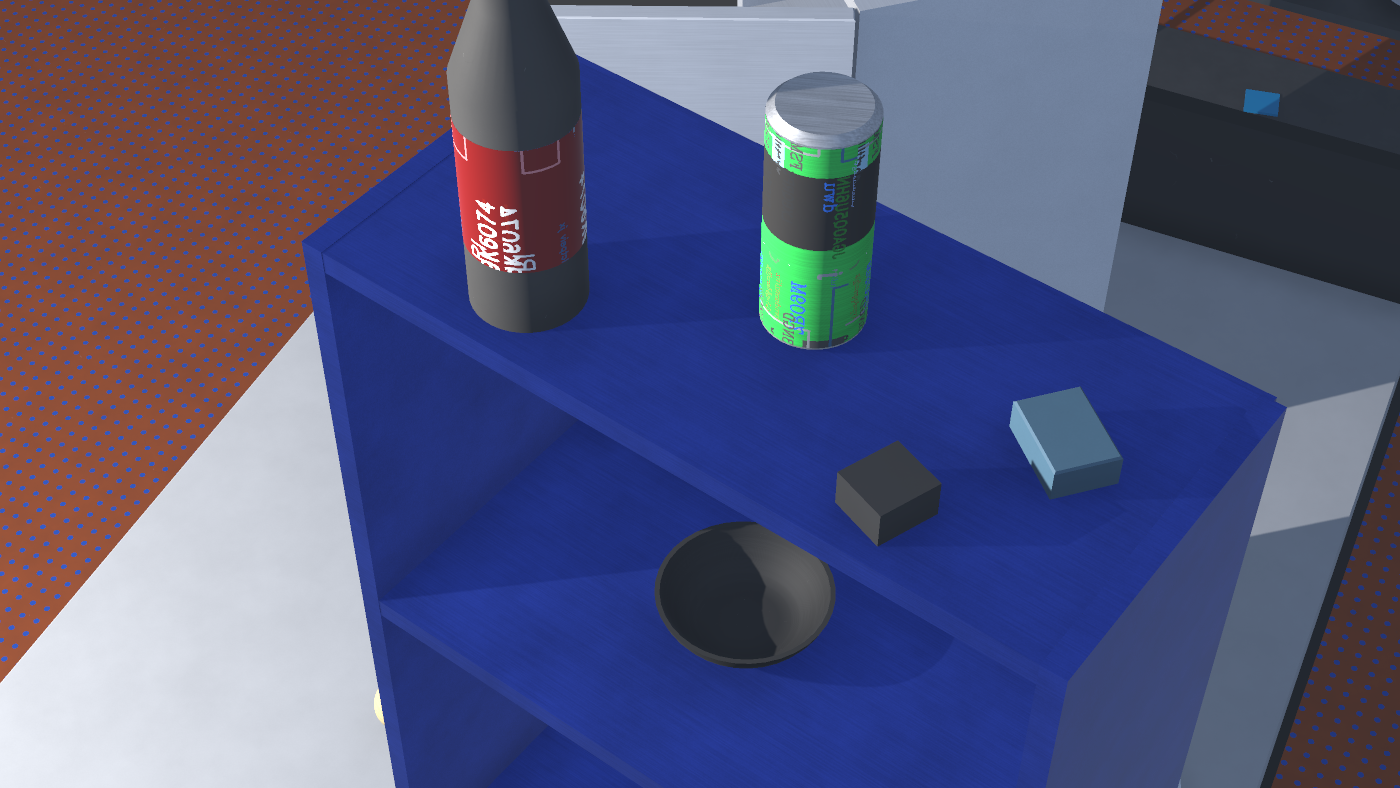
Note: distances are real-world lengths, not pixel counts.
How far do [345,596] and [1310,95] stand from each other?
2161 millimetres

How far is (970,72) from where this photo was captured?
1.464 metres

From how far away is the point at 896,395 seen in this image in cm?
104.2

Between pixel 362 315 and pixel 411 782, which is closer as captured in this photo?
pixel 362 315

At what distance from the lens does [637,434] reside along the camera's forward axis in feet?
3.361

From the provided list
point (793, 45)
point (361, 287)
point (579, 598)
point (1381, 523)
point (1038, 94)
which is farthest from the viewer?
point (1381, 523)

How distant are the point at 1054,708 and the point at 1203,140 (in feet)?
3.455

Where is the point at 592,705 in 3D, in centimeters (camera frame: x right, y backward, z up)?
(-6.2, -126.2, -17.9)

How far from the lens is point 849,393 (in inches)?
41.06

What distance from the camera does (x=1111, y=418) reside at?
103.2 cm

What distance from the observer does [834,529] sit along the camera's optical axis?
98.4 centimetres

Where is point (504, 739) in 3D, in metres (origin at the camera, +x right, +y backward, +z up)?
(-0.138, -1.544, -0.243)

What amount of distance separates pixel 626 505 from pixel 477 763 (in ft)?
0.883

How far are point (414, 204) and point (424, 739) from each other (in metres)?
0.450

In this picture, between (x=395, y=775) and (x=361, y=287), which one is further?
(x=395, y=775)

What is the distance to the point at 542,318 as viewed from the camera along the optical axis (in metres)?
1.065

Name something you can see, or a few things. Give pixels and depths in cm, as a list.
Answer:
- block (887, 493): 97.2 cm
- bowl (743, 595): 131.2 cm

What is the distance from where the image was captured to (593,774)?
156.4 centimetres
